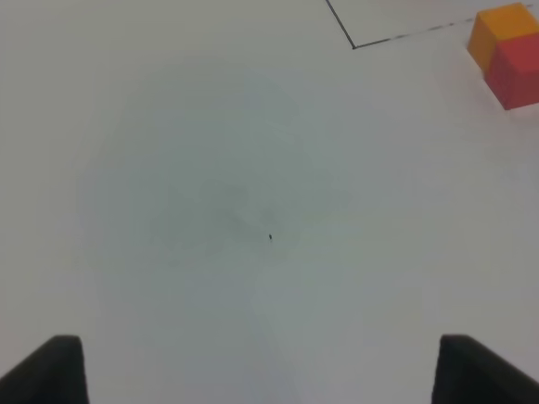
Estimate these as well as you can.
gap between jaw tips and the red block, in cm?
41.9 cm.
